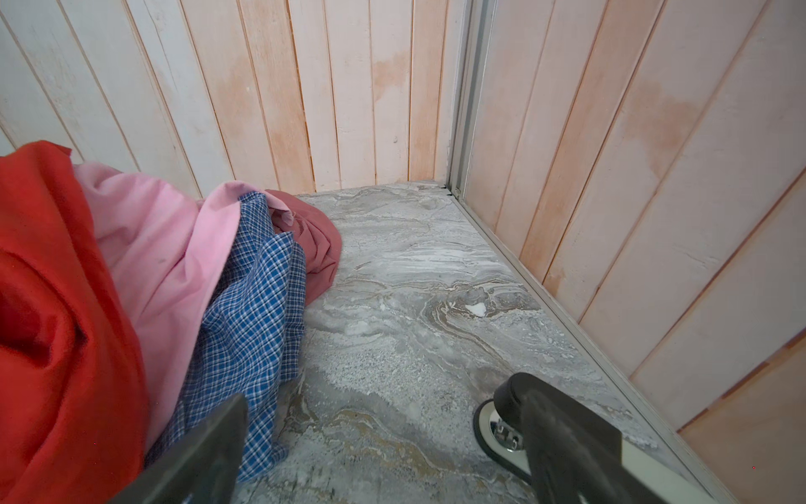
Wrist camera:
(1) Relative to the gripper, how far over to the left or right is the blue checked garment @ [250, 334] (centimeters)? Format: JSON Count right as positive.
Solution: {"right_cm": -8.8}
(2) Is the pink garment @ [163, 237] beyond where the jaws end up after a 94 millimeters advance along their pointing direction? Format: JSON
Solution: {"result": true}
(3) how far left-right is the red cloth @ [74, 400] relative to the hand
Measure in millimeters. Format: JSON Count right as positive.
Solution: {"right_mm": -130}
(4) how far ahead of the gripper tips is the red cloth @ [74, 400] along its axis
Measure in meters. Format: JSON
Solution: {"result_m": 0.018}
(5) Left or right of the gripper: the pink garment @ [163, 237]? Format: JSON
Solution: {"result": "left"}
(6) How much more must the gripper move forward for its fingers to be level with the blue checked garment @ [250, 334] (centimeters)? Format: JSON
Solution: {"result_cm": 8.3}
